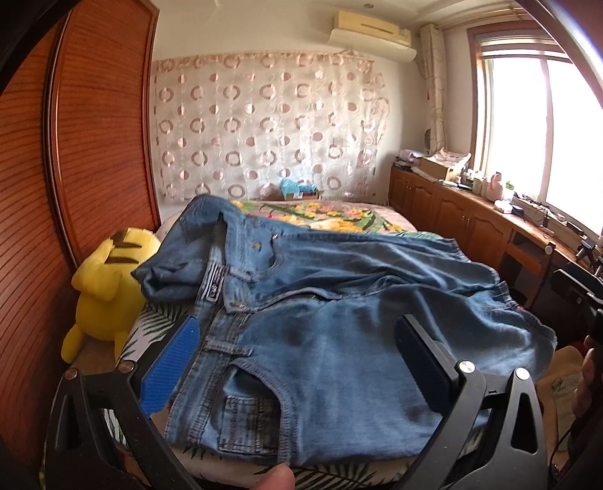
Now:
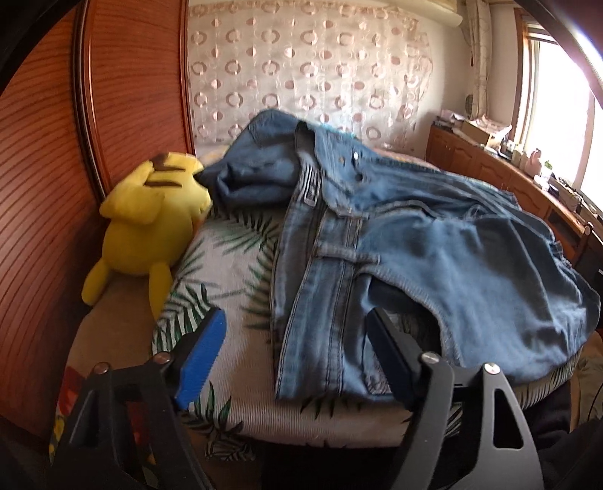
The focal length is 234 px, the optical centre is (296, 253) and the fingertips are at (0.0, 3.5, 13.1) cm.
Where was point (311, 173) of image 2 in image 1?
[215, 272]
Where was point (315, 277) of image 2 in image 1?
[200, 366]
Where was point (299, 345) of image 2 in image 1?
[180, 412]
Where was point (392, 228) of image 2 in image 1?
[274, 320]
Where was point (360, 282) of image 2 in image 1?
[229, 371]
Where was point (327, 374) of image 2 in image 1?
[191, 432]
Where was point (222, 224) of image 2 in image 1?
[152, 316]
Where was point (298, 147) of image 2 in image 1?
[214, 240]
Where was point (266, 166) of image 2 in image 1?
[181, 266]
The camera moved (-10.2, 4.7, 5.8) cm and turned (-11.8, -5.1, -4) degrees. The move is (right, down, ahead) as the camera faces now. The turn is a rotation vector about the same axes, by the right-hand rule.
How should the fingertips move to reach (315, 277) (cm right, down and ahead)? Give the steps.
In image 1: (200, 366)
Lens distortion: too large to triangulate
Estimated depth ~ 18.0 cm
Right of the camera = (x - centre x) * depth / focal length = (315 - 296) * 18.0 / 234 = 1.5 cm
Down from the camera = (y - centre y) * depth / focal length = (277 - 253) * 18.0 / 234 = 1.8 cm
From the fingertips = (right, down, depth) - fingertips = (1.5, 1.8, 18.0) - (0.0, 3.5, 13.1) = (1.5, -1.7, 4.9) cm
Between the fingers? no
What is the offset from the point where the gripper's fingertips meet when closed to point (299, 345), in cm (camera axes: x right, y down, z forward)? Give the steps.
In image 1: (180, 412)
Lens distortion: too large to triangulate
Estimated depth ~ 14.0 cm
Right of the camera ~ 0.2 cm
Down from the camera ~ 5.8 cm
From the fingertips = (right, down, depth) - fingertips = (0.2, 5.8, 14.0) - (0.0, 3.5, 13.1) = (0.2, 2.3, 0.9) cm
Between the fingers? no
